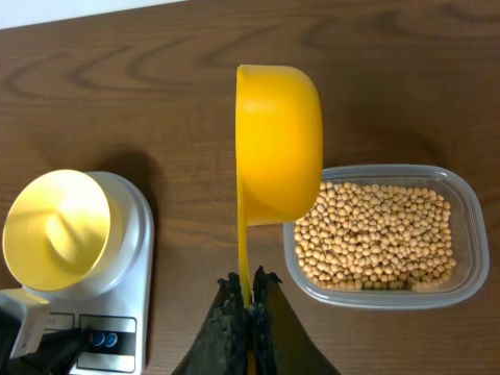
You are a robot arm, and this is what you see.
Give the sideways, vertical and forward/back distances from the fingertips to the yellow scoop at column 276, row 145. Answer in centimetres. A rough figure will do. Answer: right by 1 centimeter, up by 4 centimeters and forward by 3 centimeters
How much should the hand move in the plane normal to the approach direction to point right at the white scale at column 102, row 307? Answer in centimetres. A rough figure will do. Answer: left by 15 centimeters and down by 20 centimeters
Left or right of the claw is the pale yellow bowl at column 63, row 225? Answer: left
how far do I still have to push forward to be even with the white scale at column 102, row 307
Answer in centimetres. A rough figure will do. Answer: about 20 centimeters
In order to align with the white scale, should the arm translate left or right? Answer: left
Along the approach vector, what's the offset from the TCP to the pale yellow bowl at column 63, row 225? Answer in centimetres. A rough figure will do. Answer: about 25 centimeters
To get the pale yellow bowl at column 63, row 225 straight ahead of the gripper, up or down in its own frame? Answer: down
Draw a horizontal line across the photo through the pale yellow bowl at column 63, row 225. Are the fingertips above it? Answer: no
